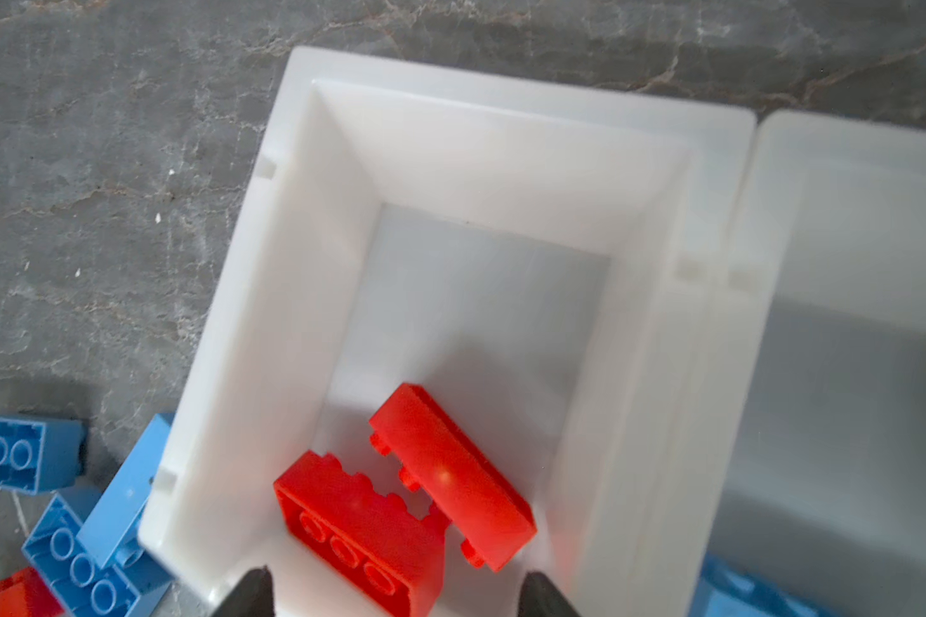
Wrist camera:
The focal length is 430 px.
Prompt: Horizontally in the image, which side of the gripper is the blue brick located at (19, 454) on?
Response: left

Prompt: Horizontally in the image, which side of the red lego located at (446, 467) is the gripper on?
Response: left

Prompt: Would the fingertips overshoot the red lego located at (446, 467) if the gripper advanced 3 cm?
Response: nope

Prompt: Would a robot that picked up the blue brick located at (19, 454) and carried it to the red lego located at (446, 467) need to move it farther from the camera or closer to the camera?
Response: closer

